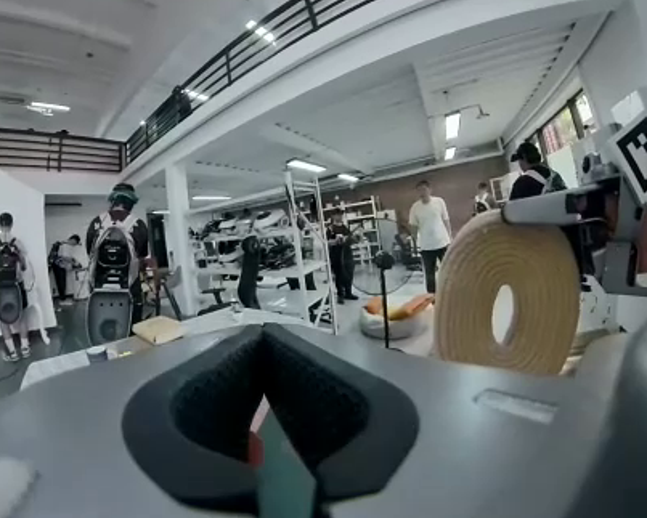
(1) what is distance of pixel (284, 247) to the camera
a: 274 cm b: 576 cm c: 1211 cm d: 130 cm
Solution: a
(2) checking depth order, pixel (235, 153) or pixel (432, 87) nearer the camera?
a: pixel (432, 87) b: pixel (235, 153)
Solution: a
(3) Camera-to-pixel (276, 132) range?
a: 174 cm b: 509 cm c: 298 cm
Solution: c
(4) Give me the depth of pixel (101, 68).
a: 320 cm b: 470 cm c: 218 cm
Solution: a
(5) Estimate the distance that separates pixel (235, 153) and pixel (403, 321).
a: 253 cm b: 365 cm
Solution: b
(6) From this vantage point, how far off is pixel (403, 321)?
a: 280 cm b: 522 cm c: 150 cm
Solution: a
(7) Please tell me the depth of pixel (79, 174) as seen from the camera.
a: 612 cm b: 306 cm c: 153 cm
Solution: b
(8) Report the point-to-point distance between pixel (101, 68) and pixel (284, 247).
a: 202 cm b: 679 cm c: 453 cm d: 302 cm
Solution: b
